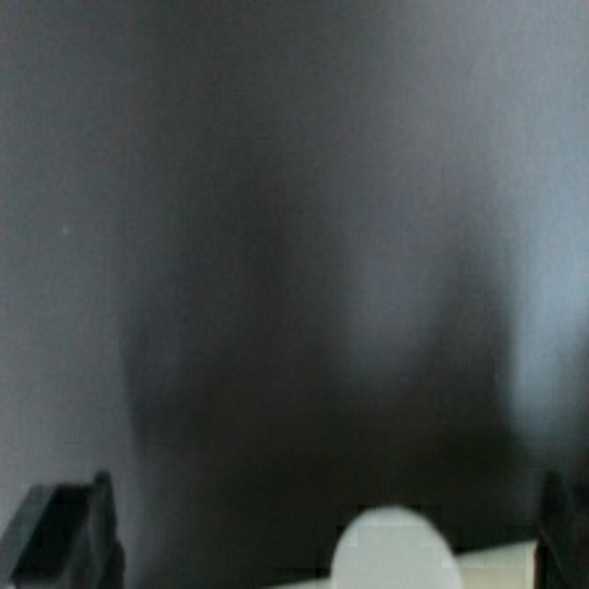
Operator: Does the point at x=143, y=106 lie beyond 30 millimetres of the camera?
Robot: Yes.
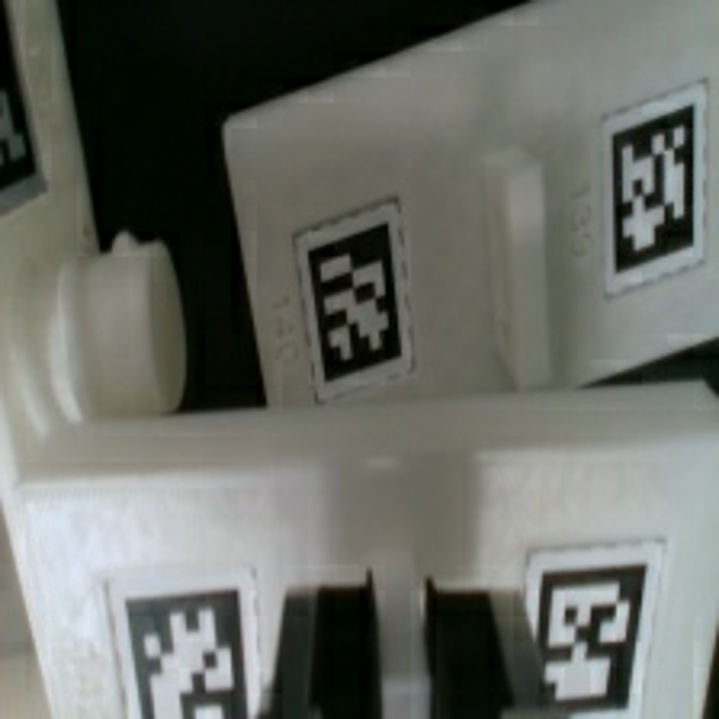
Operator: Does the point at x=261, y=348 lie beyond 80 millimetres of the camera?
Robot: Yes.
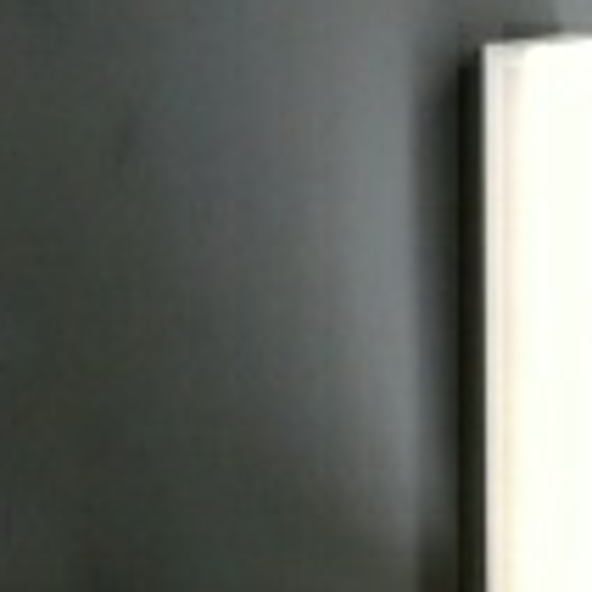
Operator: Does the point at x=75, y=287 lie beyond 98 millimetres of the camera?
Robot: Yes.
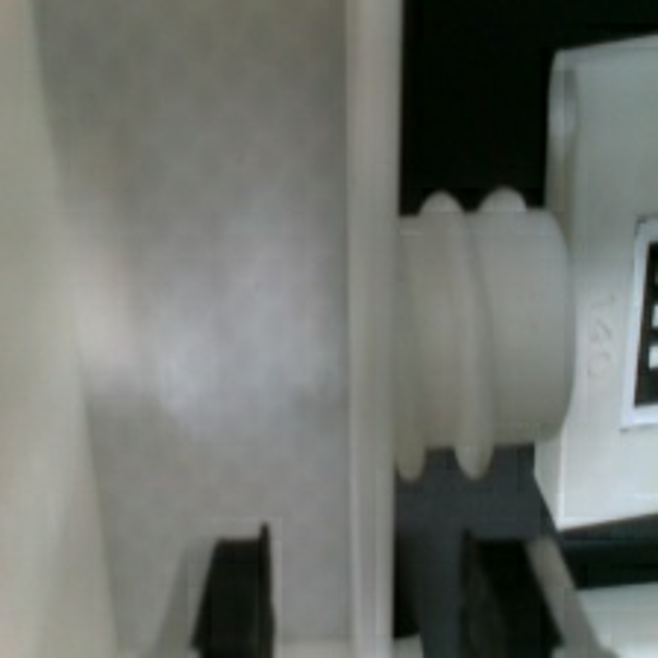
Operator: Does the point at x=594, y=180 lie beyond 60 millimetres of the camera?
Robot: Yes.
